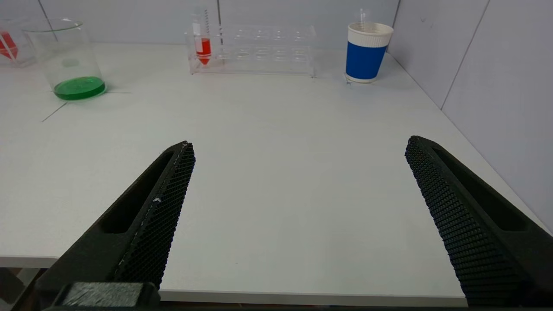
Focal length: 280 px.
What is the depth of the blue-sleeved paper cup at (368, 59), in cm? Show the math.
Real size ≈ 10.8 cm
Edge pixels: (367, 82), (371, 23)
Apparent size = √((371 − 367)² + (82 − 23)²) = 59 px
Distance from the camera = focal length × real size ÷ apparent size = 280 × 10.8 ÷ 59 = 51.3 cm
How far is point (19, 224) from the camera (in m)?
0.258
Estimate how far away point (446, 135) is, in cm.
39.8
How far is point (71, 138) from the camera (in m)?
0.365
